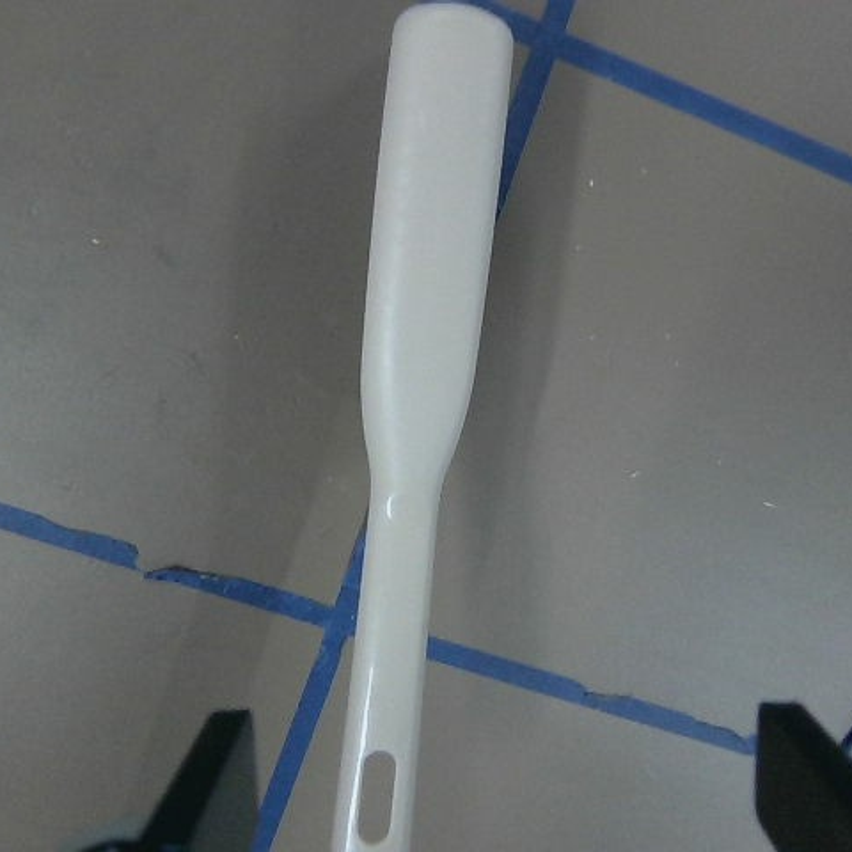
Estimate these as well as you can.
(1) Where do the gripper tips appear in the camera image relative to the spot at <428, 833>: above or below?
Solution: above
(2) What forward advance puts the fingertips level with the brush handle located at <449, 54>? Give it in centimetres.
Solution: 10.7 cm
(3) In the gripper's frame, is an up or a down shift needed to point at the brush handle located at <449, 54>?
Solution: up
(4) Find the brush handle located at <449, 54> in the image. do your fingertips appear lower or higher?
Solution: lower
